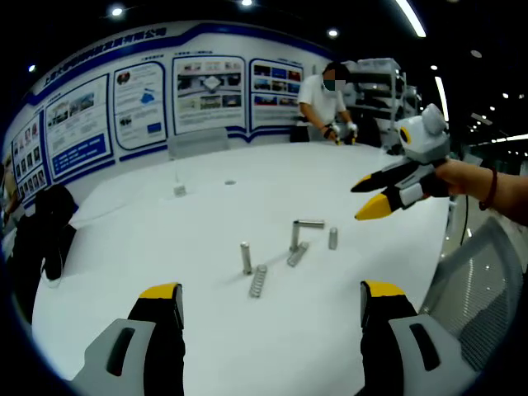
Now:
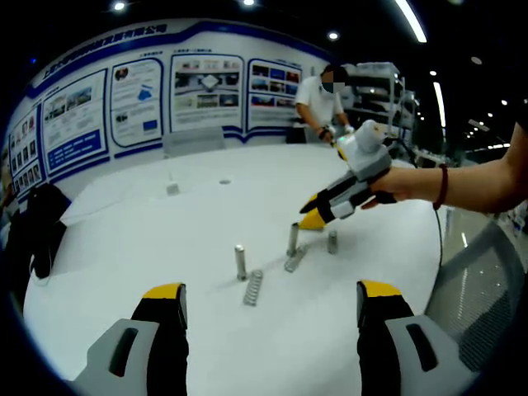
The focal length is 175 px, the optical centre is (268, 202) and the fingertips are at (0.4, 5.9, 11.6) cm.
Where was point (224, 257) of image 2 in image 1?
[229, 254]
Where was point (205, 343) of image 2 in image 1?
[209, 336]
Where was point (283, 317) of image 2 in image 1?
[285, 309]
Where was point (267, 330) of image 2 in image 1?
[271, 322]
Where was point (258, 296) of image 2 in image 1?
[262, 290]
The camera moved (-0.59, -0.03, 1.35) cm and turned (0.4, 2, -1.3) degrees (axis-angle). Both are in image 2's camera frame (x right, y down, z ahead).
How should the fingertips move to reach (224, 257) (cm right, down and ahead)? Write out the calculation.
In image 1: (229, 254)
Lens distortion: small
Without the rotation = (229, 254) rotated by (-0.4, -2, 1.3) degrees = (221, 255)
Disparity in x = 221 - 224 = -3 px, too small to triangulate
Estimated depth: about 26.6 cm
Right of the camera: about -7.0 cm
Down from the camera: about 9.0 cm
From the fingertips = (right, down, depth) - fingertips = (-7.0, 9.0, 26.6) - (0.4, 5.9, 11.6) = (-7.4, 3.1, 15.0) cm
If I closed now, would that point be between the fingertips? no
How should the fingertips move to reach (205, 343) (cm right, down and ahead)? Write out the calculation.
In image 1: (209, 336)
Lens distortion: too large to triangulate
Estimated depth: about 13.7 cm
Right of the camera: about -7.0 cm
Down from the camera: about 15.7 cm
From the fingertips = (right, down, depth) - fingertips = (-7.0, 15.7, 13.7) - (0.4, 5.9, 11.6) = (-7.4, 9.8, 2.1) cm
If I closed now, would that point be between the fingertips? no
